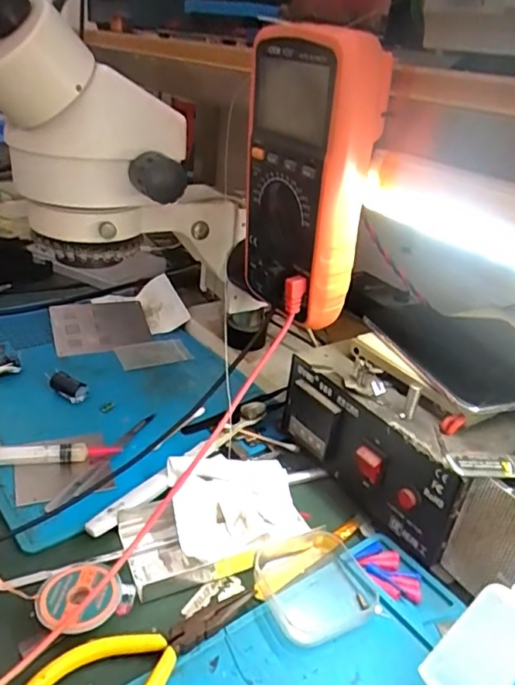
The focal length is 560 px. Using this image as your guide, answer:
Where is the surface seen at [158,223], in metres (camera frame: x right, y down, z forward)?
(-0.078, -0.094, 0.436)

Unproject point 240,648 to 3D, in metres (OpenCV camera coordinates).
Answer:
(-0.009, 0.169, 0.313)

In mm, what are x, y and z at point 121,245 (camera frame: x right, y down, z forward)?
(-105, -75, 430)

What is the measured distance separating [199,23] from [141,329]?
0.314 m

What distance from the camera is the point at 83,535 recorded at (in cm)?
36.8

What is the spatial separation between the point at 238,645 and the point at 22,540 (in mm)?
149

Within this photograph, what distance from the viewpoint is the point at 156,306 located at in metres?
0.640

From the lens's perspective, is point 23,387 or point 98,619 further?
point 23,387

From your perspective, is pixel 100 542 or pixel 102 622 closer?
pixel 102 622

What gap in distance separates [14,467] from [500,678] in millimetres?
336

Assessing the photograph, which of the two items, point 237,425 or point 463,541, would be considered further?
point 237,425

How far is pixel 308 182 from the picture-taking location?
32.9cm

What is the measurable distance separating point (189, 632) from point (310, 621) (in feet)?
0.236

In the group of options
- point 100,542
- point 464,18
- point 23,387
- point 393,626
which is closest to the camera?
point 464,18

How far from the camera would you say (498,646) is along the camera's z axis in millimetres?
286

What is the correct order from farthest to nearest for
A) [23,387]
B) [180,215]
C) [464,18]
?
[23,387], [180,215], [464,18]

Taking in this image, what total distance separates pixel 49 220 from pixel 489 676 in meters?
0.398

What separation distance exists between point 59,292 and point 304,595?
1.592 feet

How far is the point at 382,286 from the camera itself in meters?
0.665

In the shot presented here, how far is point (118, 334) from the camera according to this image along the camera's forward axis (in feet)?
1.963

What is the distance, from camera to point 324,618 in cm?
33.3

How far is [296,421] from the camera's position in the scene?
44.4cm

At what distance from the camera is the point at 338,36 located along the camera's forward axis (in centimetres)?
28.7
